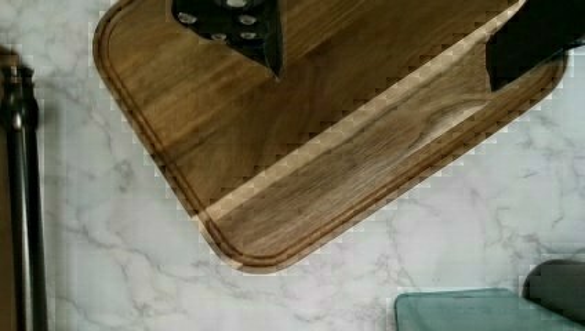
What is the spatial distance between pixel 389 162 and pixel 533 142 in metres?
0.139

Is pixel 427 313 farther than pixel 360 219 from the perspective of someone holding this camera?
No

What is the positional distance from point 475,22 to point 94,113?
0.383 metres

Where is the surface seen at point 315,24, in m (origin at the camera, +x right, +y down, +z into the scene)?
(0.016, -0.132, 0.412)

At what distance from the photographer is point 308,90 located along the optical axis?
16.05 inches

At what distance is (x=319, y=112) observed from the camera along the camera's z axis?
15.97 inches

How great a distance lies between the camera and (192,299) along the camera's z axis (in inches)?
16.24

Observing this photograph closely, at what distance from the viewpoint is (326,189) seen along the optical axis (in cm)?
40.2

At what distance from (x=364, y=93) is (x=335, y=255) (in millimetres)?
158

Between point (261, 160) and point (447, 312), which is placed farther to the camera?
point (261, 160)

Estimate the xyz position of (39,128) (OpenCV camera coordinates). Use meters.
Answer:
(-0.264, -0.033, 0.435)

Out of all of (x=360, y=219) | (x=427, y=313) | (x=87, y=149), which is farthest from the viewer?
(x=87, y=149)

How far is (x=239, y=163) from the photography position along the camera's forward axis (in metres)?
0.406

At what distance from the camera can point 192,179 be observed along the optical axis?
16.06 inches

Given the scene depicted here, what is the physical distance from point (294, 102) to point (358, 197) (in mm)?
109

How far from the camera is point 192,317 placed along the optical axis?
411 mm

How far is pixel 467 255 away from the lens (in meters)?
0.403

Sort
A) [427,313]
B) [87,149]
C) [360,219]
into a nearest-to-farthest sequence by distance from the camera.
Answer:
[427,313], [360,219], [87,149]

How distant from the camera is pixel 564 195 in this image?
0.403 metres

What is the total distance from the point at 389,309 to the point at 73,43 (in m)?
0.410

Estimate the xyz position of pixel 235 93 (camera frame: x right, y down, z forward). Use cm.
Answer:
(-6.2, -6.6, 41.2)

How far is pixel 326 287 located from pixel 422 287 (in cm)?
9.1

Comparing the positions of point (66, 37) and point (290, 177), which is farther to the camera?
point (66, 37)
